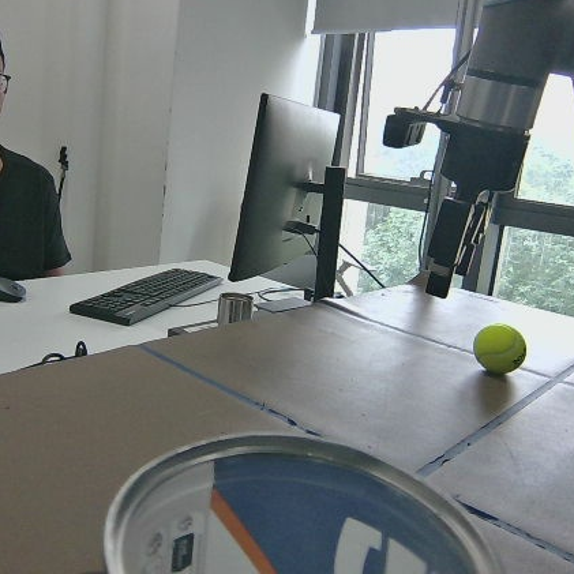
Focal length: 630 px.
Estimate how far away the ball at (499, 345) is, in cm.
84.9
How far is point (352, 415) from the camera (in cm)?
68.2
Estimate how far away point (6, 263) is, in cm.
150.5
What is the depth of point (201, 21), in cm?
249.9
